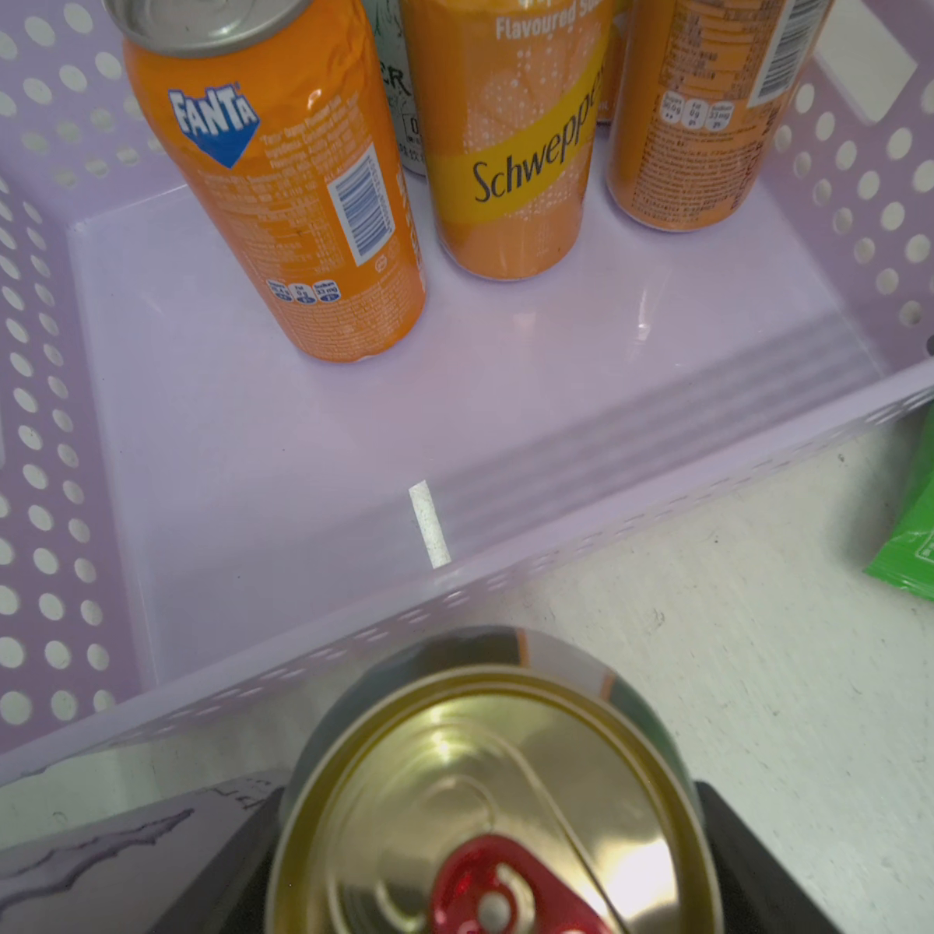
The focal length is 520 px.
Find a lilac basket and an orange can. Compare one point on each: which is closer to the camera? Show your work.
Lilac basket: pixel (216, 510), depth ≈ 21.2 cm
Orange can: pixel (258, 89), depth ≈ 12.3 cm
Comparison: 12.3 < 21.2
Answer: orange can
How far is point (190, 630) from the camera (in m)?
0.198
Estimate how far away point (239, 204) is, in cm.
14.7
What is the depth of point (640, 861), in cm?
6.9
